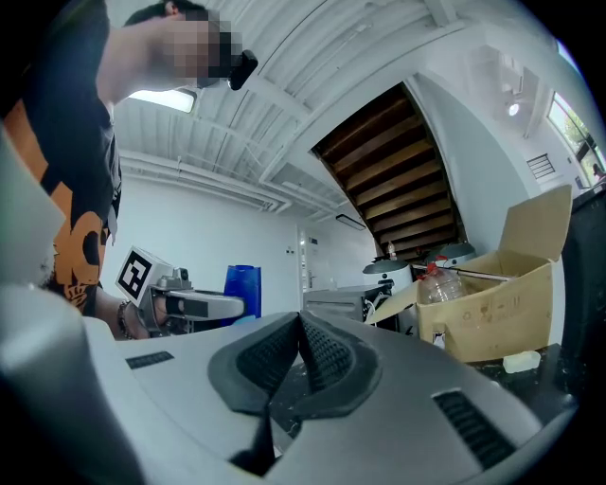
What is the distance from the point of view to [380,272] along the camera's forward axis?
1353 mm

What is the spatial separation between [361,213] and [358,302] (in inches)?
62.00

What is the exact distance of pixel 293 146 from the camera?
1464mm

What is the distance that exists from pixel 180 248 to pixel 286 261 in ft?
5.766

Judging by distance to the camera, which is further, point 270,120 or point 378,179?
point 378,179

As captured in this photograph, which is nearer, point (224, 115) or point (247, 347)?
point (247, 347)

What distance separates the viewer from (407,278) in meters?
1.221

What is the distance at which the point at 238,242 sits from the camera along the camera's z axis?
86.77 inches

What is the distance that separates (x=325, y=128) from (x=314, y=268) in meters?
2.486

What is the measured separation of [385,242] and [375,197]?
912 mm

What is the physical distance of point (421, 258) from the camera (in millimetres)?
1842

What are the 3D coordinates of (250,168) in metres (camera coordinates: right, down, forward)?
(-0.815, -1.121, 2.022)

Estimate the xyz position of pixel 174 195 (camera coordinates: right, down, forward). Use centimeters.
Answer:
(-196.5, -68.3, 171.2)

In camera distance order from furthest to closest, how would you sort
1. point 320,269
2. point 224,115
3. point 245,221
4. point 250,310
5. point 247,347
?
point 320,269 → point 245,221 → point 224,115 → point 250,310 → point 247,347

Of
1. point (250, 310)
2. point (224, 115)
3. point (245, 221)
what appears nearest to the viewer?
point (250, 310)

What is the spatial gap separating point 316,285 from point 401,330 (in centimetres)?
197.9

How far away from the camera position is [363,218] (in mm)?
2058

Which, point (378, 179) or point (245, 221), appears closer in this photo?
point (378, 179)

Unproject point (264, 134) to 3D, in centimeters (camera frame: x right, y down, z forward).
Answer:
(-47.0, -131.0, 150.1)

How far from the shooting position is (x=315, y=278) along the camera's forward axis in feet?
9.625

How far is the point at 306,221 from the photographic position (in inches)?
128.12

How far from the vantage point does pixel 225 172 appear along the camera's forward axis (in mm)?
2042

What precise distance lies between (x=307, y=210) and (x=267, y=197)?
49.52 inches
